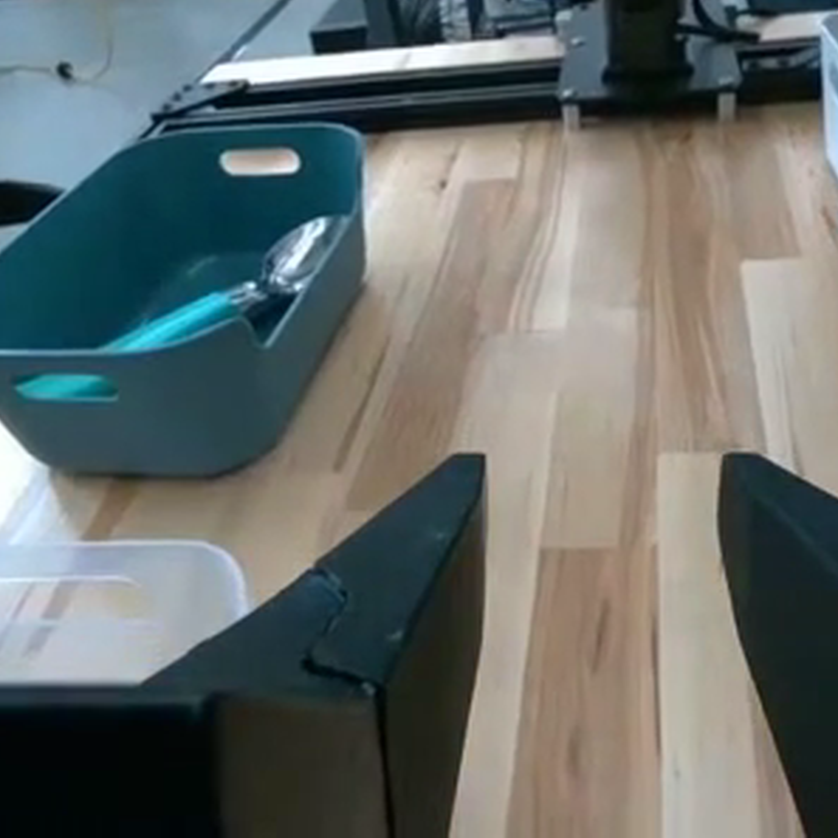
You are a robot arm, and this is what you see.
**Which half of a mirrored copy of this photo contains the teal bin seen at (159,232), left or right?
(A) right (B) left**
A

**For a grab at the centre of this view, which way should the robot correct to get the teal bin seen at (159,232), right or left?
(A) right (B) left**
B

